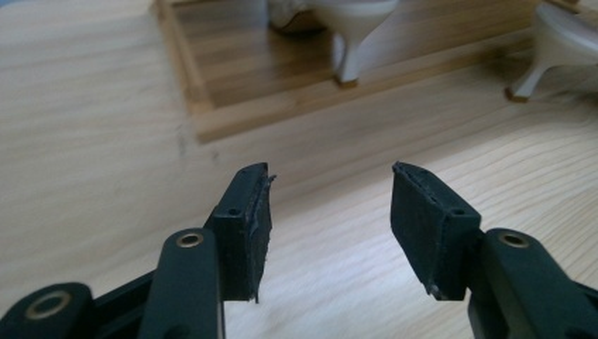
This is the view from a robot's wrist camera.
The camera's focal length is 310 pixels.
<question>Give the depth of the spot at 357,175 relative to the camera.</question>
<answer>20.5 cm.</answer>
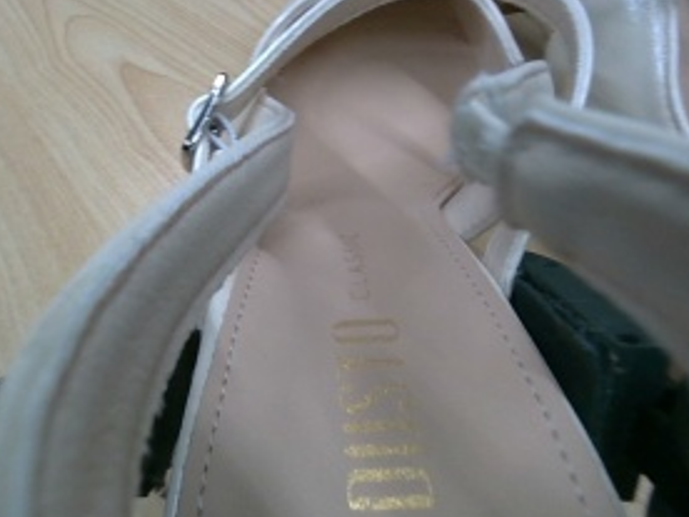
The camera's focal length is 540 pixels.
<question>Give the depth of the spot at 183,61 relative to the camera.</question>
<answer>19.5 cm.</answer>
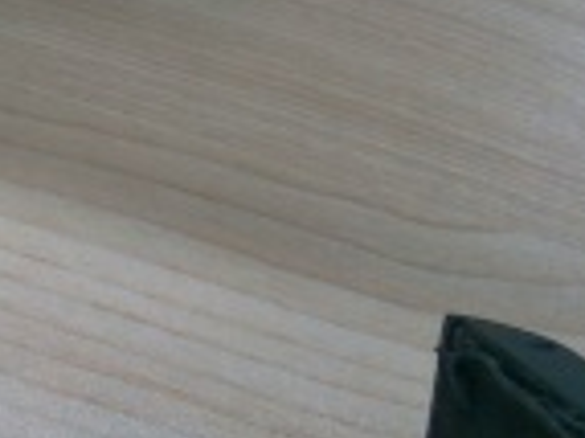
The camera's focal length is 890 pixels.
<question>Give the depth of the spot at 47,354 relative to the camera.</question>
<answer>13.1 cm.</answer>
